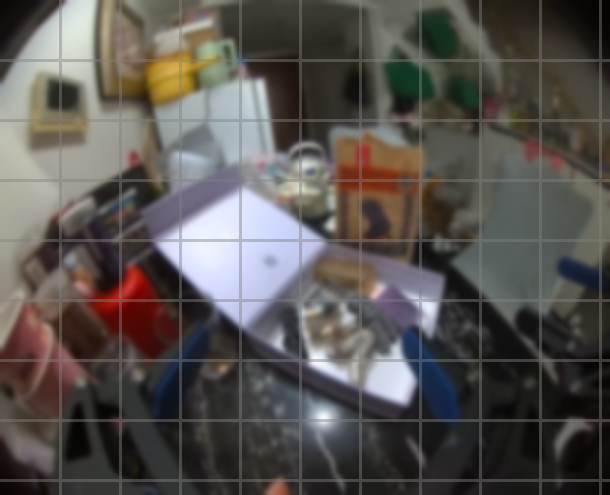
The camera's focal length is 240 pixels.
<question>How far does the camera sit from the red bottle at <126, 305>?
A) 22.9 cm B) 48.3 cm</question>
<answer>A)</answer>
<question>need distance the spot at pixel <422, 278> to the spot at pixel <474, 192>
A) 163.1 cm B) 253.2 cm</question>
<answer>A)</answer>
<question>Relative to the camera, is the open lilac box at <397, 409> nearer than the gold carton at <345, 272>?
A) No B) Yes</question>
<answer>B)</answer>
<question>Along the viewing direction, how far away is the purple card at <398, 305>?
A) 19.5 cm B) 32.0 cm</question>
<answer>B)</answer>
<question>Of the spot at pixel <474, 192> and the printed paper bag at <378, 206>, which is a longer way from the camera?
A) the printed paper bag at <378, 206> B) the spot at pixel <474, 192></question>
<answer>B)</answer>
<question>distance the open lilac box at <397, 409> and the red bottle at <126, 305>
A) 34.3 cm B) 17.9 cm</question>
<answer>A)</answer>
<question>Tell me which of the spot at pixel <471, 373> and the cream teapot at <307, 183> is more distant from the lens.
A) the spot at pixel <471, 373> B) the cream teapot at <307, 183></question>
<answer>B)</answer>
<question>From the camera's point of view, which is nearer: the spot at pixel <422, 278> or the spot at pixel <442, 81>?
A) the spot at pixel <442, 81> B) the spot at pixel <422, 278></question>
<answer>B)</answer>
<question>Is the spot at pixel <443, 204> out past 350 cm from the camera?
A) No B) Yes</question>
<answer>A)</answer>
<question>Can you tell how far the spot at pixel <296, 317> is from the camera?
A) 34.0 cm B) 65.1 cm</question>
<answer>A)</answer>
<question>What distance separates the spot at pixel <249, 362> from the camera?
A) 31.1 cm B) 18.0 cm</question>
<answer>A)</answer>
